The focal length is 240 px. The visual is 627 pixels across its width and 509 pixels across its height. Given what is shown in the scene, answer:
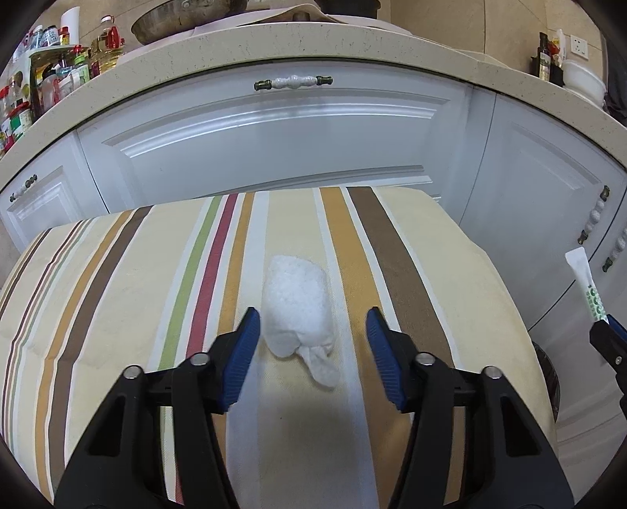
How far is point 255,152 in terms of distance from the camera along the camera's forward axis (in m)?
0.38

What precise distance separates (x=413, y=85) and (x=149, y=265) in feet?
1.65

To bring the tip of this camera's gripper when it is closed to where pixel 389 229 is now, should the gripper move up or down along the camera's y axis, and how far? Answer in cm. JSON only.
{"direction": "up", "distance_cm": 5.8}

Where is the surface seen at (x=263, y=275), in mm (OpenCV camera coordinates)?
(-39, 17, 184)

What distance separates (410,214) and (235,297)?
187mm

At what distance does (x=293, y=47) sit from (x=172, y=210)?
0.934 ft

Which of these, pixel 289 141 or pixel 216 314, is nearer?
pixel 216 314

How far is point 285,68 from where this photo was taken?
0.941 feet

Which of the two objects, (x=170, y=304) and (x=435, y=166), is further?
(x=435, y=166)

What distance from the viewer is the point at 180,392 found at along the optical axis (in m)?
0.06

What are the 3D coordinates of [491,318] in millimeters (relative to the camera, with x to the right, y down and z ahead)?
(136, 50, 144)

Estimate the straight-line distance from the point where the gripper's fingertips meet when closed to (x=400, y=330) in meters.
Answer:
0.06

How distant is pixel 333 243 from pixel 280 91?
27.9 cm

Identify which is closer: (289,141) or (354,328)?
(354,328)

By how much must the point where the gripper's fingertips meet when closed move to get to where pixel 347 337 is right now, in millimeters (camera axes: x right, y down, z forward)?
(21, 18, 14)

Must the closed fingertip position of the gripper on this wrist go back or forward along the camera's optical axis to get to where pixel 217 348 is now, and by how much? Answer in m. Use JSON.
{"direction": "back", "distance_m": 0.044}

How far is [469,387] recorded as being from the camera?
64mm

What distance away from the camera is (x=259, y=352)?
0.14 meters

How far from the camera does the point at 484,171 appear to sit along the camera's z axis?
0.45 m

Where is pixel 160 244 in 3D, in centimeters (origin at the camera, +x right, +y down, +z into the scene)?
(-16.0, -0.9, 21.5)

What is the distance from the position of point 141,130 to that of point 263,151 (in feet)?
0.72

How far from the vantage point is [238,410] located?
0.360 feet

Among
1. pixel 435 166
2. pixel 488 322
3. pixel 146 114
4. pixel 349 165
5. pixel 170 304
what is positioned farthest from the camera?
pixel 435 166

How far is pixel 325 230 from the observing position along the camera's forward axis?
221mm

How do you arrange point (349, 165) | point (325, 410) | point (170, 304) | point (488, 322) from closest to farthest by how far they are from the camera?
point (325, 410), point (488, 322), point (170, 304), point (349, 165)

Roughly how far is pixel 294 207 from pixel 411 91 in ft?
1.14

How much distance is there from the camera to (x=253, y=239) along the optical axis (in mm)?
215
